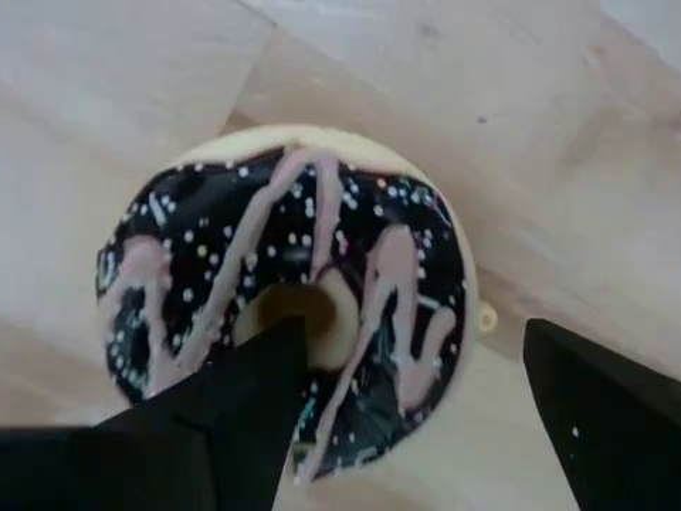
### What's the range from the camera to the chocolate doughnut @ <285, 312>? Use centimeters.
Approx. 9.8 cm

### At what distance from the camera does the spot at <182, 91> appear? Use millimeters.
Approx. 111 mm

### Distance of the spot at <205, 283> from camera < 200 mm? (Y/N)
Y

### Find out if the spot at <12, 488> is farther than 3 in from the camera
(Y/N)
N

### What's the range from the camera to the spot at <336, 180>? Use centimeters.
Approx. 9.0 cm

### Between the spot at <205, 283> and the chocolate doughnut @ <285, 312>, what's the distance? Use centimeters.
Approx. 1.7 cm

